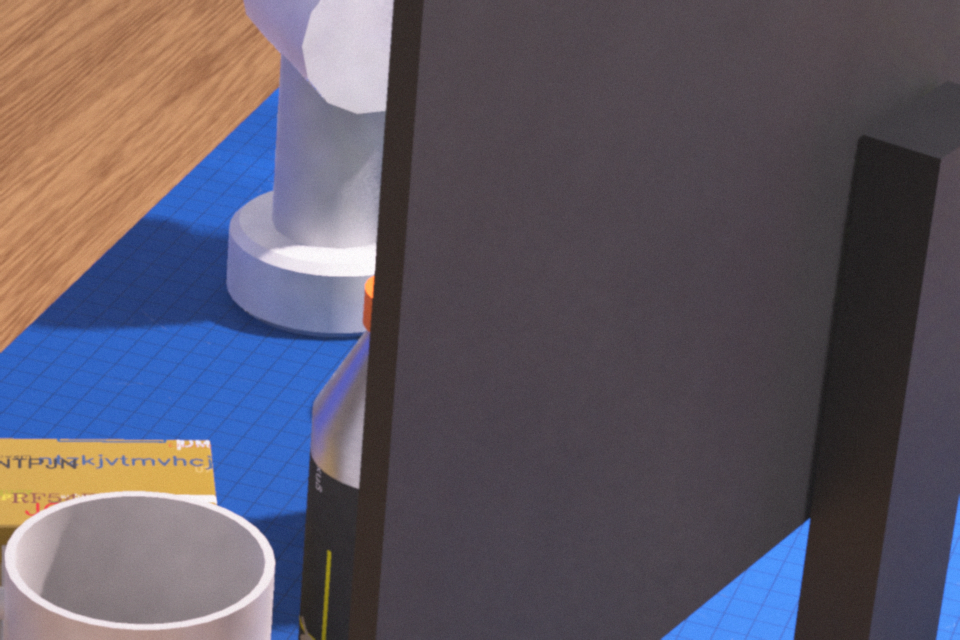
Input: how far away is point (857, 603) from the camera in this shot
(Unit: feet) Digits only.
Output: 3.4
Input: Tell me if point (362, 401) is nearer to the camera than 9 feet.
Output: Yes.
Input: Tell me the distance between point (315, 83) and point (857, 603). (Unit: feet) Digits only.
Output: 1.5
